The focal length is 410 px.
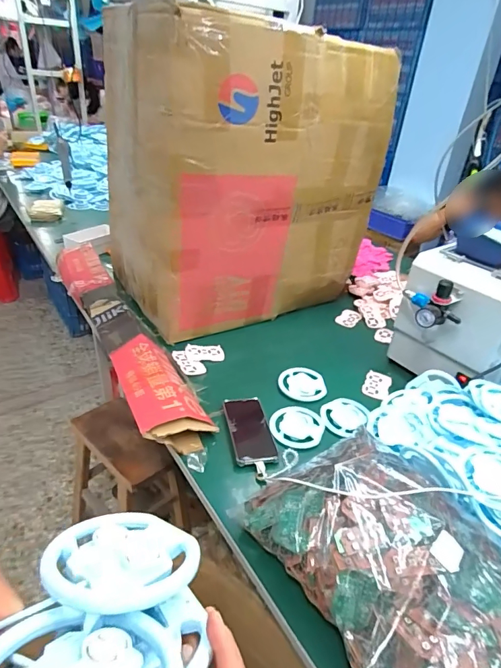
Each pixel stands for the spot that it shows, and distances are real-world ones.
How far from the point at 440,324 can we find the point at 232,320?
479mm

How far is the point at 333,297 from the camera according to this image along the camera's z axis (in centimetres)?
122.1

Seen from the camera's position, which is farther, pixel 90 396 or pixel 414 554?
pixel 90 396

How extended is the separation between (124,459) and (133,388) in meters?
0.396

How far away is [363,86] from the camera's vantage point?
907 mm

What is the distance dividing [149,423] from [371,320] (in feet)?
2.418

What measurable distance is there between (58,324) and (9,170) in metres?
0.779

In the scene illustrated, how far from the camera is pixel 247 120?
0.797 m

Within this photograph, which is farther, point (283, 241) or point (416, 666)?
point (283, 241)

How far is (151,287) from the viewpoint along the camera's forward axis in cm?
99.1

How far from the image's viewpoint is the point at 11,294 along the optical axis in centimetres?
234.5

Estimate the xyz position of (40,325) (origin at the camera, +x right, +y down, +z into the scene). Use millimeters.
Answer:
(-1129, -45, 2223)

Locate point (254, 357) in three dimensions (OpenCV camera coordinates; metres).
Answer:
(0.009, 0.055, 0.979)

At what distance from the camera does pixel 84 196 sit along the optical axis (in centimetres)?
177.9

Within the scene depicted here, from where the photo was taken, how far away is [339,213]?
3.379 ft

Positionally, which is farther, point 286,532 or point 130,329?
point 130,329

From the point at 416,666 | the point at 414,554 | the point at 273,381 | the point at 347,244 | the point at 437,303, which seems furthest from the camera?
the point at 347,244

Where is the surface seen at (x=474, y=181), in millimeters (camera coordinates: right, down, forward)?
(756, -515, 1398)

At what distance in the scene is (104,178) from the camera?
74.18 inches

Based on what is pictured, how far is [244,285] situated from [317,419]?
0.368m

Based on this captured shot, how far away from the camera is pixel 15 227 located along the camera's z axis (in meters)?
2.140

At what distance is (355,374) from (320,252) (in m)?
0.326

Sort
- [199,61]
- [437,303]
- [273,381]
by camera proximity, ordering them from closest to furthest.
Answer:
[199,61]
[437,303]
[273,381]
